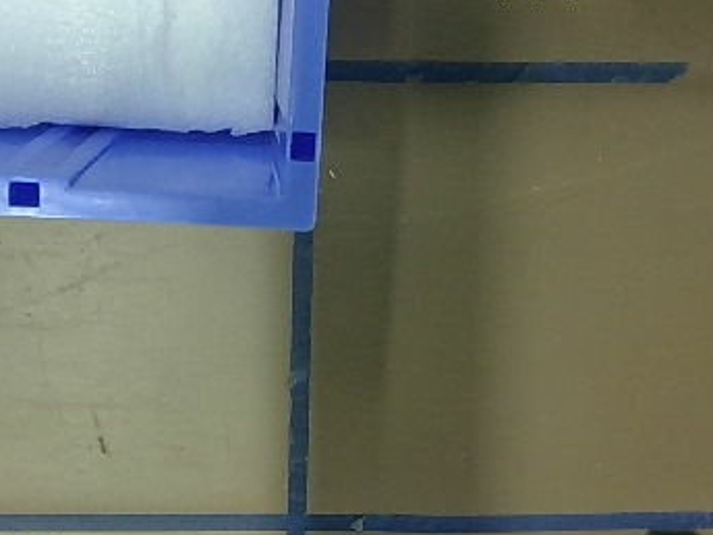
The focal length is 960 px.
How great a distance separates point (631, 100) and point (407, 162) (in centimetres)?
11.3

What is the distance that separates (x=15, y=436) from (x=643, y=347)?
32.7 cm

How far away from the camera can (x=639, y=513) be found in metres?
0.539

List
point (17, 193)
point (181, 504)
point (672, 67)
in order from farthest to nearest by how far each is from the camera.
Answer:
1. point (181, 504)
2. point (672, 67)
3. point (17, 193)

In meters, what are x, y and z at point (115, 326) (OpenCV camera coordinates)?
(-0.122, 0.030, 0.479)

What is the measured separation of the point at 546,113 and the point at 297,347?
0.170 metres

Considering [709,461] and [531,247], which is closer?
[531,247]

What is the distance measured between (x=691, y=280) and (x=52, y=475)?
343 mm

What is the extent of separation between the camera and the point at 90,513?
50.4 cm

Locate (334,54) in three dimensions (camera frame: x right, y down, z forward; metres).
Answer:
(-0.010, -0.102, 0.456)

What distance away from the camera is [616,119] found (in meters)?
0.480

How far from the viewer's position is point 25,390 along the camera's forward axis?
483 millimetres

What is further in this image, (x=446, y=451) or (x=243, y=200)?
(x=446, y=451)

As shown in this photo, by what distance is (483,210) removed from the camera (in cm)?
48.5

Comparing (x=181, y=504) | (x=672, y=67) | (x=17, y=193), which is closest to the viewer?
(x=17, y=193)

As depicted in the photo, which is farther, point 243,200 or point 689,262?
point 689,262

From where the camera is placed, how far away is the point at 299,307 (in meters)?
0.487

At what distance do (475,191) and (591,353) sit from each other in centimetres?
10.6

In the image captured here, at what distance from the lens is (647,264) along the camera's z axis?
0.502 metres

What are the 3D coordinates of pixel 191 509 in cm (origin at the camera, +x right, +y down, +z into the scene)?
(-8.7, 12.7, 51.0)

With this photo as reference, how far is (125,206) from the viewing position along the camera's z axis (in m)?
0.330

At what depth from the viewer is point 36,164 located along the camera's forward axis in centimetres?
36.0

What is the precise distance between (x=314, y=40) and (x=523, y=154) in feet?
0.606
